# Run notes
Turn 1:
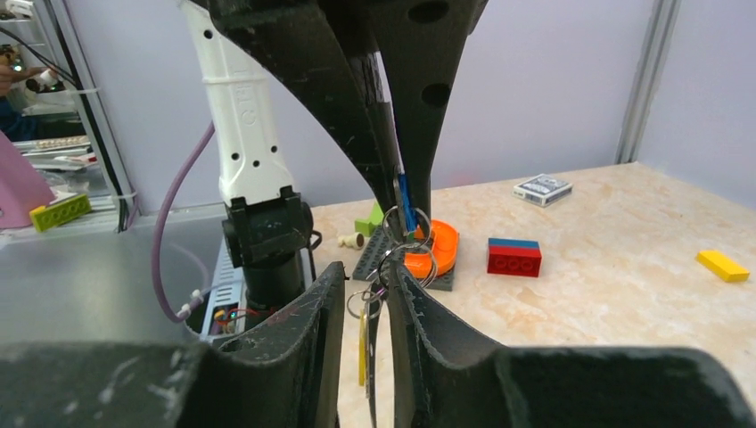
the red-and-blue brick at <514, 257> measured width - 1.8 in
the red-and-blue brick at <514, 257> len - 2.6 in
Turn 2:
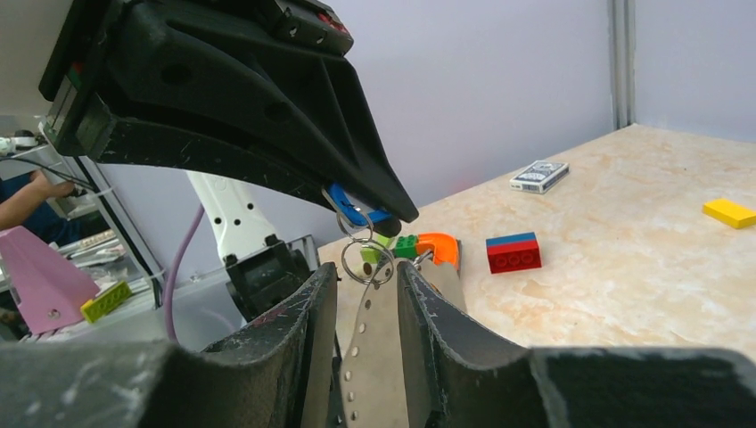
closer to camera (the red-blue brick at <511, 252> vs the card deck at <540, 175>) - The red-blue brick
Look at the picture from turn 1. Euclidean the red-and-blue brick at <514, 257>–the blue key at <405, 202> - 15.2 in
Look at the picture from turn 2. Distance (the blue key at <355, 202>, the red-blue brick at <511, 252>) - 15.0 in
